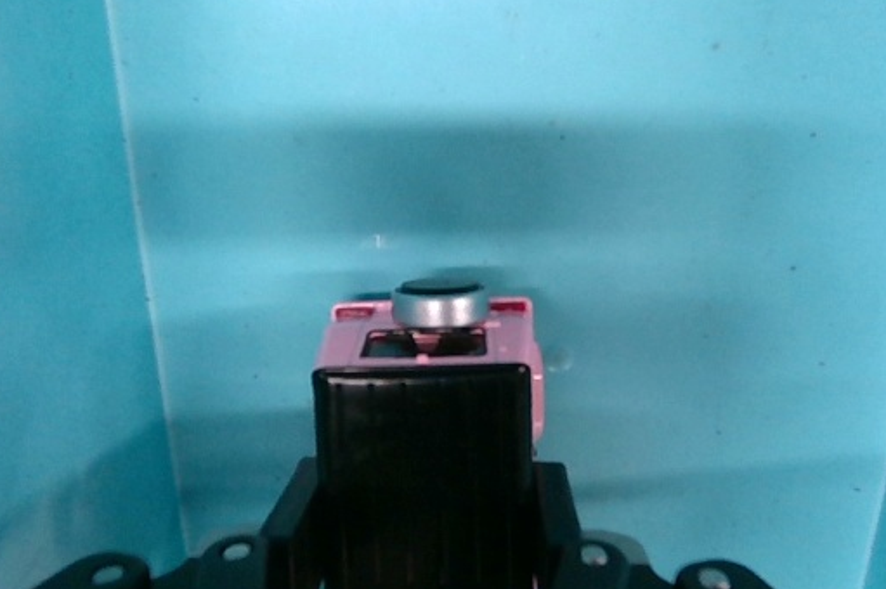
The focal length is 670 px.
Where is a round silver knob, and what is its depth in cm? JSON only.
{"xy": [425, 304], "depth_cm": 14.4}
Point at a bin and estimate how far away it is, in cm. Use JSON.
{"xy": [694, 96], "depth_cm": 16.8}
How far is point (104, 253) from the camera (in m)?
0.152
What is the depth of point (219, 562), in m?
0.113
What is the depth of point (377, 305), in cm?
16.0
